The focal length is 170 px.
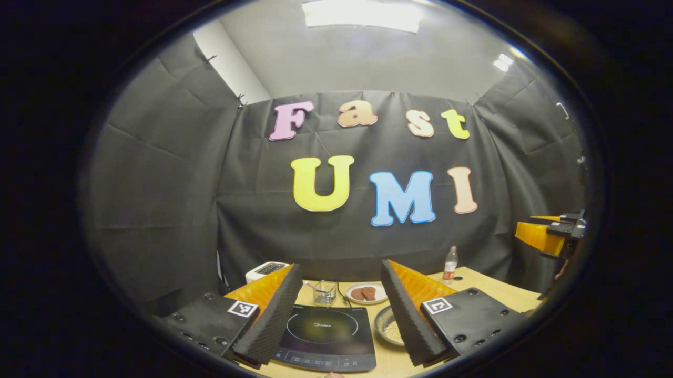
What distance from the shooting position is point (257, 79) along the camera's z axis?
1.96 meters

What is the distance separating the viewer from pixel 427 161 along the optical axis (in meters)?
0.93

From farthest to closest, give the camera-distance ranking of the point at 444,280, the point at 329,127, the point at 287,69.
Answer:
the point at 287,69 → the point at 329,127 → the point at 444,280

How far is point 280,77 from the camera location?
2093 mm

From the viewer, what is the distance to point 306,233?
0.87 meters

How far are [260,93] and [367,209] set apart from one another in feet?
8.93

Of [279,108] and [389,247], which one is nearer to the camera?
[389,247]

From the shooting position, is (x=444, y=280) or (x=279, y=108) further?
(x=279, y=108)

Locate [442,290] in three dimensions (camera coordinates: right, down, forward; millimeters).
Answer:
(72, 75, 76)

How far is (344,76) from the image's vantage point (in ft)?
6.79

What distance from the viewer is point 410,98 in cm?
102.9

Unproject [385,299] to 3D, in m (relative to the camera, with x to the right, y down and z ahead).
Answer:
(0.222, 0.541, 0.572)

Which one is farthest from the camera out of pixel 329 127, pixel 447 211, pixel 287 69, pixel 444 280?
pixel 287 69

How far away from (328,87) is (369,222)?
8.464ft

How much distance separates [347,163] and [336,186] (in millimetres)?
167

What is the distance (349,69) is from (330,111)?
5.786 feet

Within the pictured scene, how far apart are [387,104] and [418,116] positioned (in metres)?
0.25

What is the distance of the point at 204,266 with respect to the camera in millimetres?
620

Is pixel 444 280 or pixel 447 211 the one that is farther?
pixel 447 211

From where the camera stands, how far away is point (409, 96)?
3.391 feet

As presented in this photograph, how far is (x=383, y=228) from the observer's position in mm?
859

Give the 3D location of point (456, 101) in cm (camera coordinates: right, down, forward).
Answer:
(109.2, -92.3, 100.9)

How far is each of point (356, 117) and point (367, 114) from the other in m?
0.09
